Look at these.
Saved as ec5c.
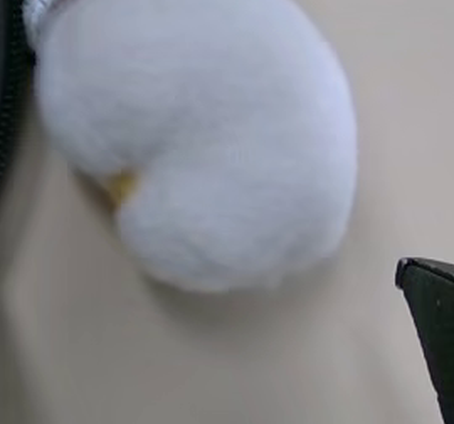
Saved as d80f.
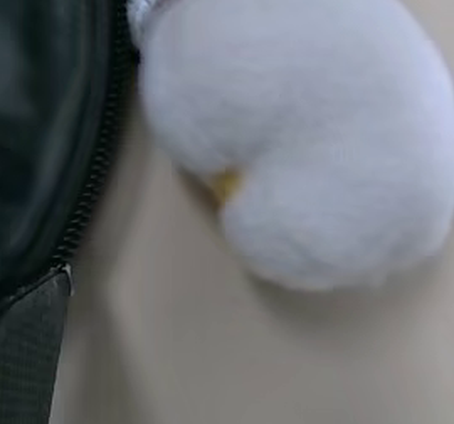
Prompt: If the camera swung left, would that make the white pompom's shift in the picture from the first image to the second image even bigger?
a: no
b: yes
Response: b

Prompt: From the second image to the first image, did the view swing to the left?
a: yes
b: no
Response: b

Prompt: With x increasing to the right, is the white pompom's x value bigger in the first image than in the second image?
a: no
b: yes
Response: a

